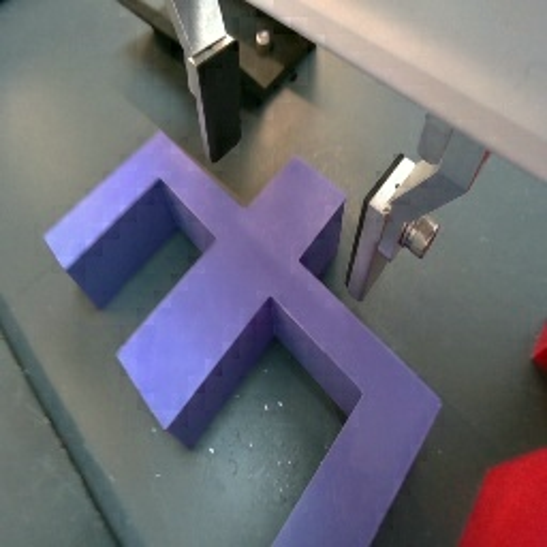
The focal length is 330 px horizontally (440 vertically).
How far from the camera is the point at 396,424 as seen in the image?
107mm

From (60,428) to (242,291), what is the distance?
0.094 meters

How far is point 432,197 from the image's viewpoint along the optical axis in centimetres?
9.9

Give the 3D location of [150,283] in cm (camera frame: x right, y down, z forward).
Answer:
(-6.0, 0.4, 17.1)

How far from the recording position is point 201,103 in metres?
0.164

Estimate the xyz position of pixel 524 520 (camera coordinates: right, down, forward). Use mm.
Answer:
(70, 50, 90)

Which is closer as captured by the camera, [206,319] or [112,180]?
[206,319]

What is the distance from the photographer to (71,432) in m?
0.144

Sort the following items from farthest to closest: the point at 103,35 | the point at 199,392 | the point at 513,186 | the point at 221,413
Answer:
1. the point at 103,35
2. the point at 513,186
3. the point at 221,413
4. the point at 199,392

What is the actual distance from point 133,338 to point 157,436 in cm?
3.7

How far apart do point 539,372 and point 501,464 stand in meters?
0.036

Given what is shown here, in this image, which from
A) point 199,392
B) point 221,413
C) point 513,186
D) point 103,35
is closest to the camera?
point 199,392

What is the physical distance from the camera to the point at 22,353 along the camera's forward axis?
16.1 centimetres

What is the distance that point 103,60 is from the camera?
25.6 cm

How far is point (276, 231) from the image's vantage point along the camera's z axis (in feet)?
0.460

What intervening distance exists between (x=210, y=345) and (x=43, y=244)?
0.128 m

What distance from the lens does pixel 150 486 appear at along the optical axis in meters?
0.133

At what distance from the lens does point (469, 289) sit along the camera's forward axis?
155mm

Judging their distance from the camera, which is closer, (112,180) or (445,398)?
(445,398)

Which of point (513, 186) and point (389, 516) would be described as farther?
point (513, 186)

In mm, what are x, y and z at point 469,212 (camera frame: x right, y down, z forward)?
(105, -24, 173)

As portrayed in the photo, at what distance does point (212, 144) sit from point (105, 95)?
0.113m

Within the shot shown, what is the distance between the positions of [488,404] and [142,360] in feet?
0.451
